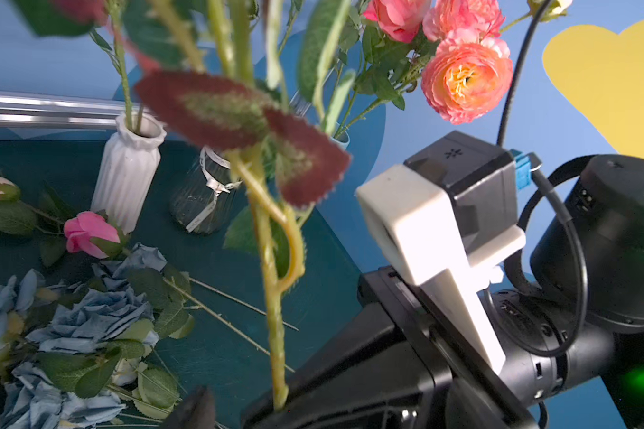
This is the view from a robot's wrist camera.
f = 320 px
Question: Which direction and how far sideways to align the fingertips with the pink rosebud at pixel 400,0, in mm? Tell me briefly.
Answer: 78 mm right, more or less.

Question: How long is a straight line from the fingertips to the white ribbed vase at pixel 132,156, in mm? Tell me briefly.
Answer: About 354 mm.

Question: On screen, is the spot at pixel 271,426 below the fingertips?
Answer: Yes.

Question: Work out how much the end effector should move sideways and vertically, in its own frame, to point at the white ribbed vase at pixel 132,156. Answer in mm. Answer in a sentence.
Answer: The gripper should go 220 mm left and 28 mm down.

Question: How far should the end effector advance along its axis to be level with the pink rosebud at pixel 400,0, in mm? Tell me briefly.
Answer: 342 mm in the pointing direction.

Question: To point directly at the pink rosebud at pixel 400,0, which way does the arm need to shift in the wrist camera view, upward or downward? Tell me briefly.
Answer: Up in the wrist-cam view.

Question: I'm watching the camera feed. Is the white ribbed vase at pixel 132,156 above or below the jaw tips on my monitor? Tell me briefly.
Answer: In the picture, the white ribbed vase at pixel 132,156 is above the jaw tips.

